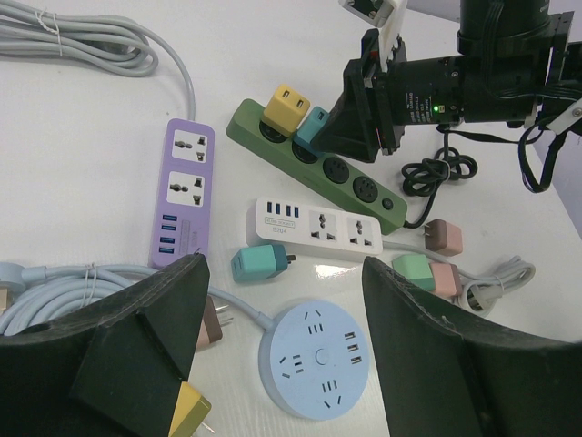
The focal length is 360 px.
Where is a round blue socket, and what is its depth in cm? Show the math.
Position in the image: (314, 355)
Edge pixels: (314, 301), (314, 419)
Size in pixels = 419 - 301 = 118 px
Actual size ~ 10.4 cm
Depth = focal length * actual size / size in pixels = 360 * 10.4 / 118 = 31.7 cm
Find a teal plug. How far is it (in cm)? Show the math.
Position in the image: (413, 268)
Edge pixels: (401, 257), (434, 279)
Size in pixels = sqrt((434 - 401)**2 + (279 - 257)**2) = 40 px
Actual size ~ 5.0 cm
Depth = focal length * actual size / size in pixels = 360 * 5.0 / 40 = 45.0 cm
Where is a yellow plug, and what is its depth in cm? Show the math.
Position in the image: (287, 106)
Edge pixels: (274, 129), (296, 92)
Size in pixels = sqrt((296 - 274)**2 + (129 - 92)**2) = 43 px
Actual size ~ 4.8 cm
Depth = focal length * actual size / size in pixels = 360 * 4.8 / 43 = 40.2 cm
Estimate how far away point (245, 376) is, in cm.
32.9
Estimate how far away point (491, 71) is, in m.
0.27
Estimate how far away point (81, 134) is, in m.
0.35
